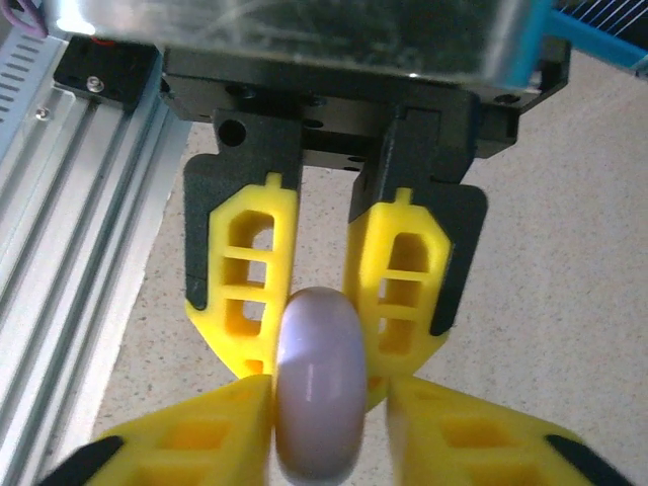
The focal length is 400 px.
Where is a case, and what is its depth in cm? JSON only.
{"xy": [322, 405], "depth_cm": 7.9}
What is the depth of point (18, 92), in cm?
34.3
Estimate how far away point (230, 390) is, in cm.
8.1
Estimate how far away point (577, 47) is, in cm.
63.6
